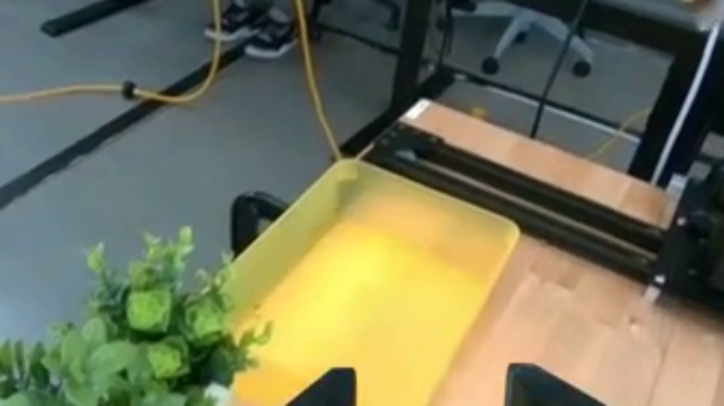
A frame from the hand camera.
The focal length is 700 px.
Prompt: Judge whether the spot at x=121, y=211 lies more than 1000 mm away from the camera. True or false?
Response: True.

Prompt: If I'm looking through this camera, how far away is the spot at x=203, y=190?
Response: 208 cm.

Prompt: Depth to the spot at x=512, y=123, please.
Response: 248 cm.

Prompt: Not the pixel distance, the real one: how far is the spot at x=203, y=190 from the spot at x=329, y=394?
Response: 205 cm.

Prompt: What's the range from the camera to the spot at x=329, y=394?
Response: 9 cm.

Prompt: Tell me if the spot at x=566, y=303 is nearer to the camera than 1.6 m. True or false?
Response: True.

